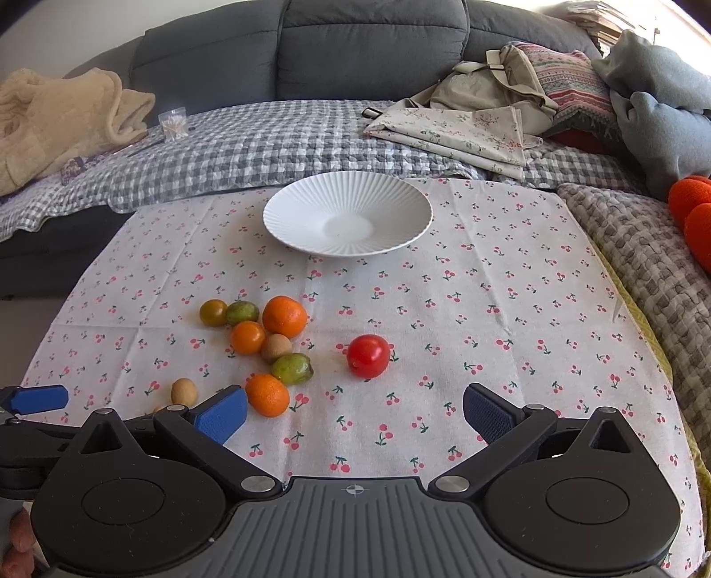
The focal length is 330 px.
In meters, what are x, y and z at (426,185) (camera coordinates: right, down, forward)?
(0.113, -0.198, 0.504)

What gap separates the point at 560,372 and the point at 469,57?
98.9 cm

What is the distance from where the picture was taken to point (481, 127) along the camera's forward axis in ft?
1.952

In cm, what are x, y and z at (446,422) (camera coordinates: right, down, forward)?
(7.3, 9.3, 25.1)

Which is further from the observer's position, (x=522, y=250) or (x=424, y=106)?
(x=424, y=106)

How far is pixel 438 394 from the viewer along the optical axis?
0.271m

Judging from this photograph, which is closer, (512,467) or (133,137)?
(512,467)

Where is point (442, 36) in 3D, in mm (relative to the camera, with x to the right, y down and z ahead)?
(258, -820, 726)

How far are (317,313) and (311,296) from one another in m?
0.028

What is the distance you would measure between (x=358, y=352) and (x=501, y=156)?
1.550 ft

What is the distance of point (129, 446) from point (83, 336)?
396mm

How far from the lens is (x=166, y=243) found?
0.445 m

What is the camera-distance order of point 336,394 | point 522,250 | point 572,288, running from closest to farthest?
point 336,394 < point 572,288 < point 522,250

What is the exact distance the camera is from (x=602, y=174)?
51.3 centimetres

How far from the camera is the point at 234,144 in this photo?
1.816ft

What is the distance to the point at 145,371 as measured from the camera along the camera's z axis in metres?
0.291

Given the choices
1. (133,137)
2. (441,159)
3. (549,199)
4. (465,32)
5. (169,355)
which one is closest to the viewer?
(169,355)

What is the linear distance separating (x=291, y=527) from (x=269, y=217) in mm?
396

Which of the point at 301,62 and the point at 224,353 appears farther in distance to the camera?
the point at 301,62

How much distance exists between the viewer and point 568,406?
24.6cm

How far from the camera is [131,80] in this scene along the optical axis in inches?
31.68

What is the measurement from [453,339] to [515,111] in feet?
1.857

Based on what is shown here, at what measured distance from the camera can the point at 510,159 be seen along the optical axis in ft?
1.673
